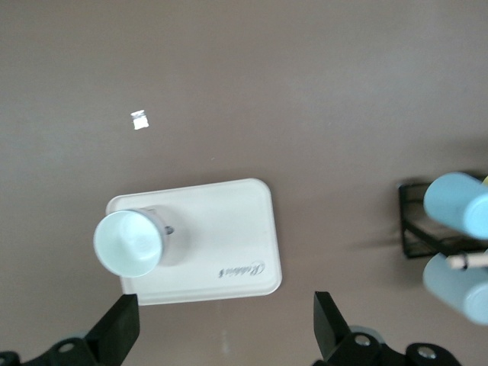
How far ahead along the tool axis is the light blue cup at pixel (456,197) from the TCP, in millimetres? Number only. 215
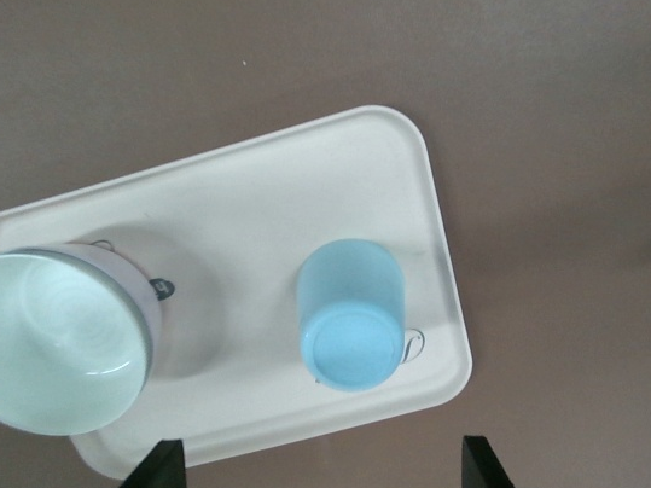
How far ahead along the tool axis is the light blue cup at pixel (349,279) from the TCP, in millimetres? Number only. 109
